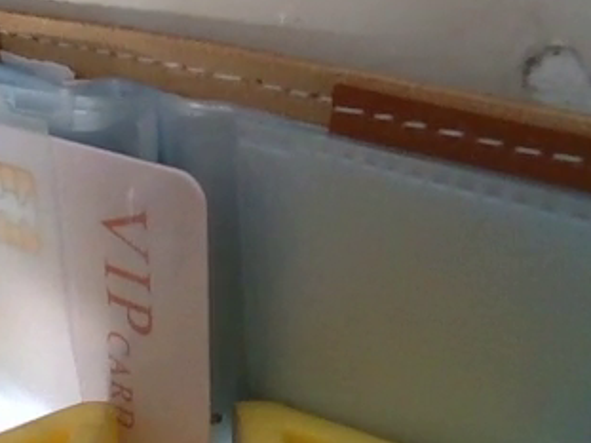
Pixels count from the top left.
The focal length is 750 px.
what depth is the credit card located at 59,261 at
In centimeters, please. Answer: about 8.5 centimetres
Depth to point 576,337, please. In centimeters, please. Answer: about 7.3 centimetres
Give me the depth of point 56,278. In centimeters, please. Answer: about 8.7 centimetres
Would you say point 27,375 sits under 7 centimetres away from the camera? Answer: no
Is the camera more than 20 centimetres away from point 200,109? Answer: no
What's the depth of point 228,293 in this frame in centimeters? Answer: about 8.5 centimetres
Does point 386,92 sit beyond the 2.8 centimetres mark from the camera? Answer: yes
